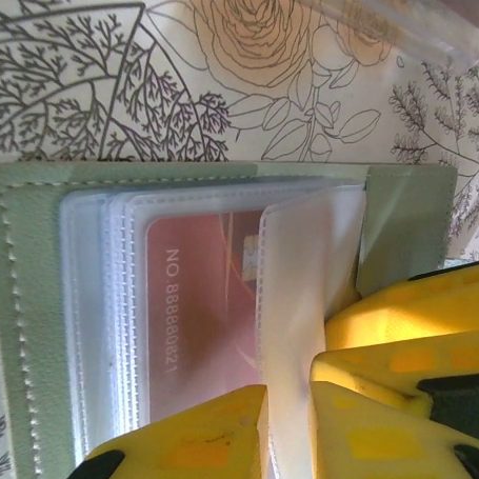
Check the distance from my fingertips to the red credit card.
3.0 cm
By how much, and which way, is the card holder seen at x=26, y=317 off to the side of the gripper?
5.0 cm to the left
Distance of the card holder from the lens?
7.7 cm
